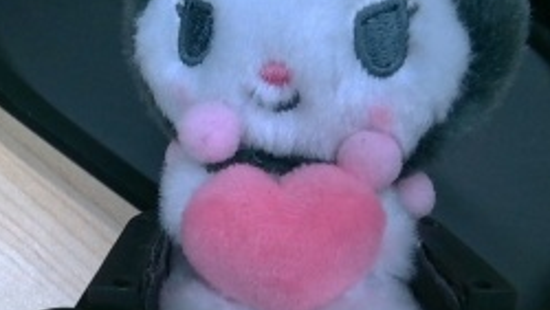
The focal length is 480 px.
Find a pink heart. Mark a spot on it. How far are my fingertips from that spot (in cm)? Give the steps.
Where the fingertips would meet: at (279, 256), depth: about 11.2 cm
Pink heart: at (282, 234), depth: about 6.1 cm
Ahead = object depth - fingertip depth = 6.1 - 11.2 = -5.1 cm
Right of the fingertips: about -0.4 cm
Down from the fingertips: about -0.6 cm
Total distance = sqrt(ahead^2 + right^2 + down^2) = sqrt((-5.1)^2 + (-0.4)^2 + (-0.6)^2) = 5.2 cm
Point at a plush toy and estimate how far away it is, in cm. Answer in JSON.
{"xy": [317, 67], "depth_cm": 6.2}
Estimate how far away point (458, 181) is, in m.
0.188
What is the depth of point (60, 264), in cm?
18.7
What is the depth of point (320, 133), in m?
0.065
